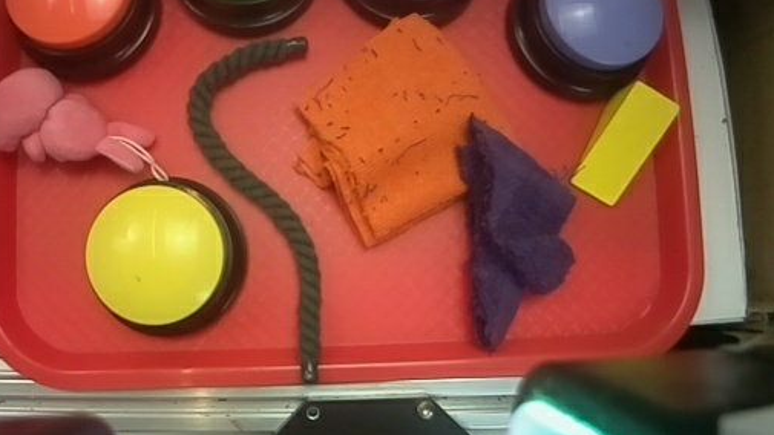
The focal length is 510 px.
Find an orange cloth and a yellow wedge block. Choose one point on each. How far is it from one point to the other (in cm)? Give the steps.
Orange cloth: pixel (390, 118), depth ≈ 26.7 cm
Yellow wedge block: pixel (638, 115), depth ≈ 27.9 cm
Offset in the image plane ≈ 14.4 cm
Depth offset = 27.9 − 26.7 = 1.2 cm
Distance = √(offset in the image plane² + depth offset²) = √(14.4² + 1.2²) = 14.4 cm
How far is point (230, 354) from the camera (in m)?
0.286
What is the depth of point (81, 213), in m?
0.294
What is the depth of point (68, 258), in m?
0.292
